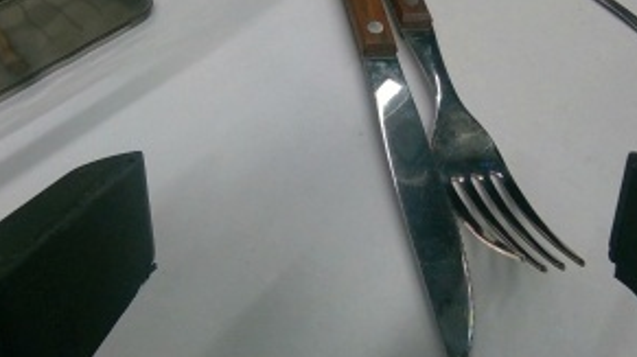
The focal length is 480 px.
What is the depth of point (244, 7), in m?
0.195
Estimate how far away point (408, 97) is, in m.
0.164
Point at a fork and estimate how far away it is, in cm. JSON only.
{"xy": [495, 213], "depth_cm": 14.1}
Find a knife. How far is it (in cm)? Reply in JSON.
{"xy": [432, 224], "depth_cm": 13.7}
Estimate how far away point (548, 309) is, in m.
0.129
